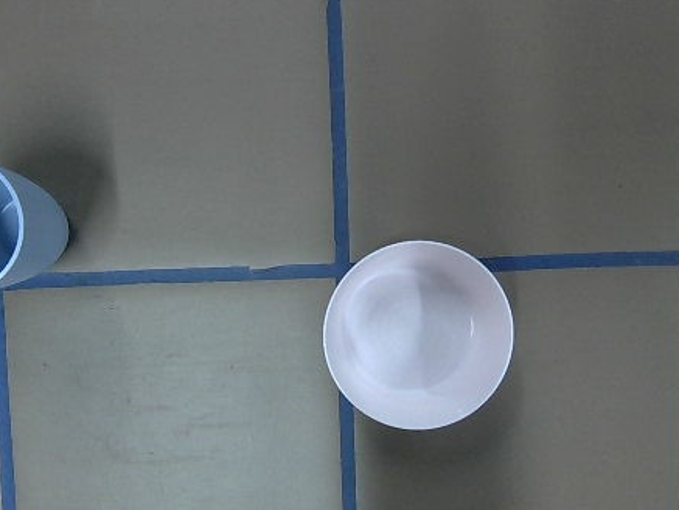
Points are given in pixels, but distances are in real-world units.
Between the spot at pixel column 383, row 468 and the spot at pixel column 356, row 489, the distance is 2.3 centimeters.
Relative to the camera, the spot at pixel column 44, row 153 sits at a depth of 49.0 centimeters.
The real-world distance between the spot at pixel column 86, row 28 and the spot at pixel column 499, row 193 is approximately 29.9 centimeters.
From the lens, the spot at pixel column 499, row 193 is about 49.4 centimeters away.
